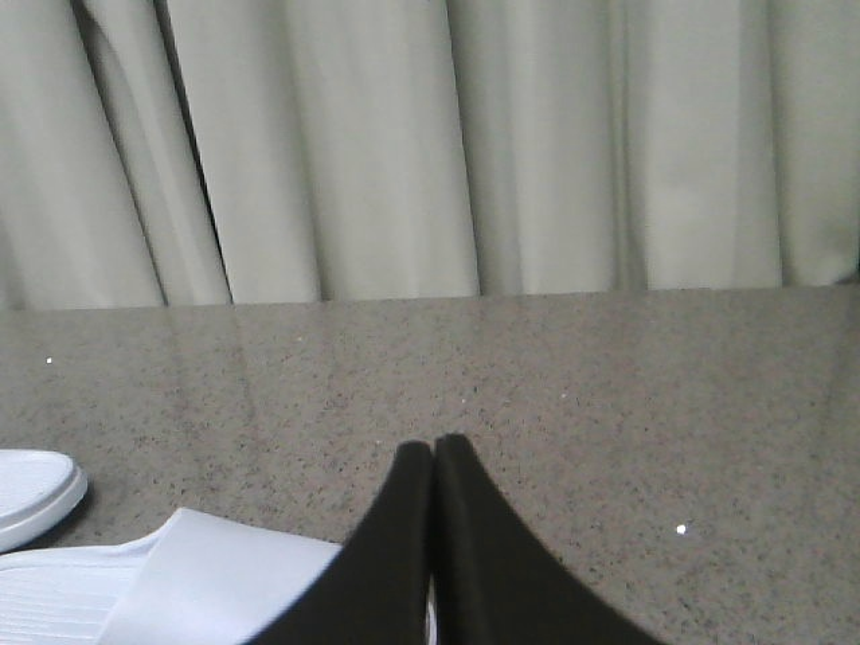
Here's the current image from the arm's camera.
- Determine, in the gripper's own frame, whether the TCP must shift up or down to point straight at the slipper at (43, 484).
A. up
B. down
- B.
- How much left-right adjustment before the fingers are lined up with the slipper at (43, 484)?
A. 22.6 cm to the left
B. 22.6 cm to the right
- A.
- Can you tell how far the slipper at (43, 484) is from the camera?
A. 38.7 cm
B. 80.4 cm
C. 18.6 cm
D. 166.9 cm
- A.
